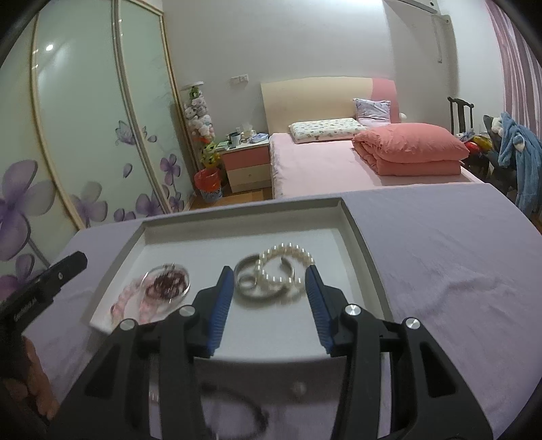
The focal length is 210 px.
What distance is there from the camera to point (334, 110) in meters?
1.802

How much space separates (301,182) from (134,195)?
3.563ft

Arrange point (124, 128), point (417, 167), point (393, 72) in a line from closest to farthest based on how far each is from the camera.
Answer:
point (417, 167), point (124, 128), point (393, 72)

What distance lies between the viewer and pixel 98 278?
0.826 feet

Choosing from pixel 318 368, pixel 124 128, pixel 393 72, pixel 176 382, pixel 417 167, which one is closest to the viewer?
pixel 176 382

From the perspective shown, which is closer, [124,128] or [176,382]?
[176,382]

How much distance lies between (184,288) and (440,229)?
13.82 inches

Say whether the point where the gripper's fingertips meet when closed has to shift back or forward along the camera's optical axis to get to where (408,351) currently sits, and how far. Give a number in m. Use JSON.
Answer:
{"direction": "back", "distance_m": 0.079}

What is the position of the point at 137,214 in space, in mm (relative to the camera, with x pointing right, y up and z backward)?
(-896, 41, -1194)

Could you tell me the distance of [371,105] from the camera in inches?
65.33

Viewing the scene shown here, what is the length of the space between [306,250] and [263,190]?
1.777 meters

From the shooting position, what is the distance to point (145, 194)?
4.266 ft

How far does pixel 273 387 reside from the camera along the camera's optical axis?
0.125 m

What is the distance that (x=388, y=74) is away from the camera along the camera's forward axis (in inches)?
61.44

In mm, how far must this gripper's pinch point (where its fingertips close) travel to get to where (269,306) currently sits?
77

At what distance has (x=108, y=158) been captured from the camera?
0.920m

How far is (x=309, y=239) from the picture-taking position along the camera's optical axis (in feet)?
0.860

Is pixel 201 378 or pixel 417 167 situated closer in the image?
pixel 201 378

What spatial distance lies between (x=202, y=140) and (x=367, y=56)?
1960 mm

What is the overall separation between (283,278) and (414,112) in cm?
264.3

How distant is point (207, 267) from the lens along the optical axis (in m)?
0.247

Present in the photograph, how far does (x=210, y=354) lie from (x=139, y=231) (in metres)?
0.309

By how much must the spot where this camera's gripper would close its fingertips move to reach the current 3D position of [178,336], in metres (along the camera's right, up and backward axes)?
(-0.033, -0.004, 0.070)

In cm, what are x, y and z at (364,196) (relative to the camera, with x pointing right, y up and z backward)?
(16.0, 4.1, -32.7)

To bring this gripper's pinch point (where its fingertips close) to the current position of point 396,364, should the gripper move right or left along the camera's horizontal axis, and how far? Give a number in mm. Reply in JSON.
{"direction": "right", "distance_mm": 47}

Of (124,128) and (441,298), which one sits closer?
(441,298)

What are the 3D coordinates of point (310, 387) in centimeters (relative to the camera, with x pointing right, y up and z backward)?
(3.1, -12.8, -12.0)
